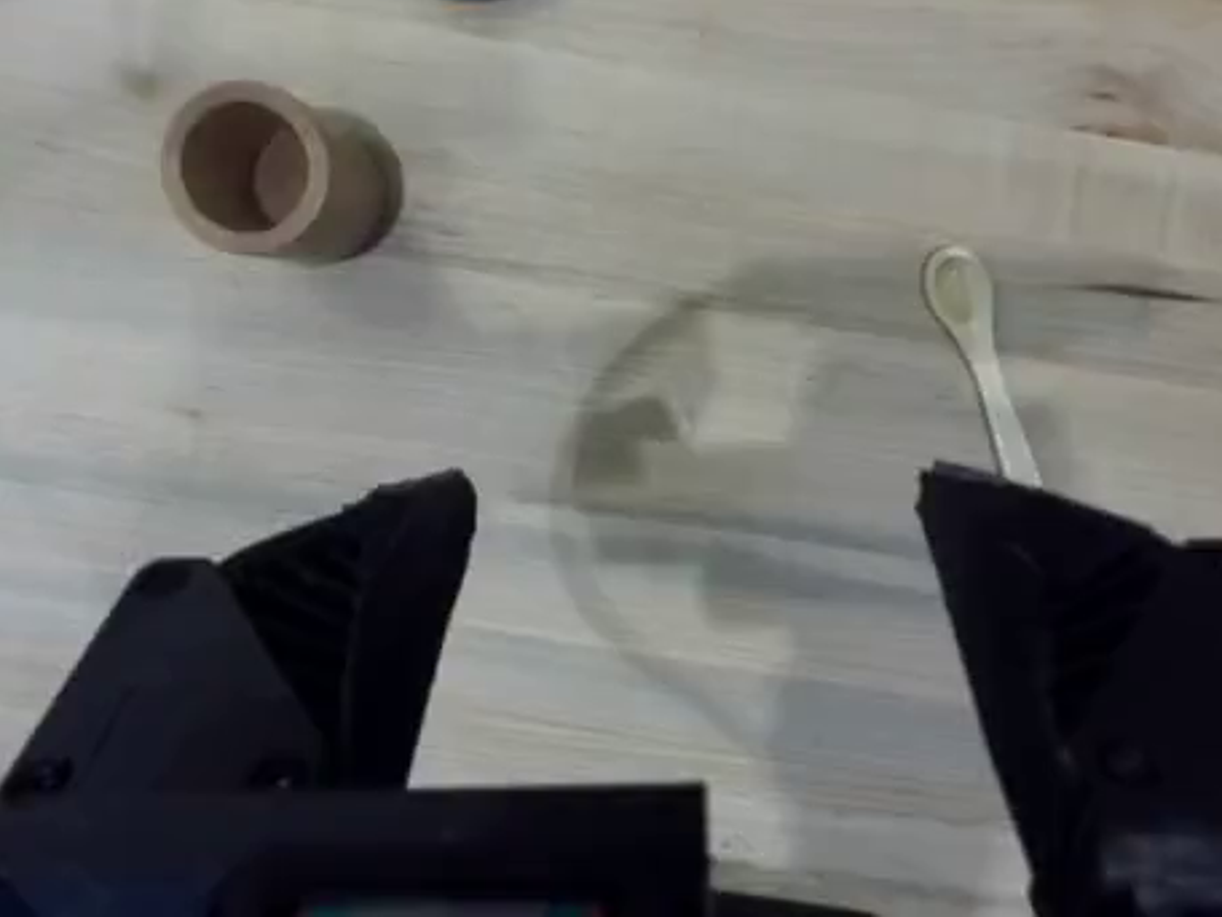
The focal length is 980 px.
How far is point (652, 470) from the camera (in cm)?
40.0
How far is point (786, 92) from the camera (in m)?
0.385
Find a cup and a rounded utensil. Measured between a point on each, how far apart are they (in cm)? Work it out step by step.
Cup: at (261, 172), depth: about 39.2 cm
Rounded utensil: at (982, 355), depth: about 39.4 cm
Difference across the image: about 29.8 cm
Depth difference = 39.4 - 39.2 = 0.2 cm
Distance = sqrt(difference across the image^2 + depth difference^2) = sqrt(29.8^2 + 0.2^2) = 29.8 cm
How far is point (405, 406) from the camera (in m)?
0.397
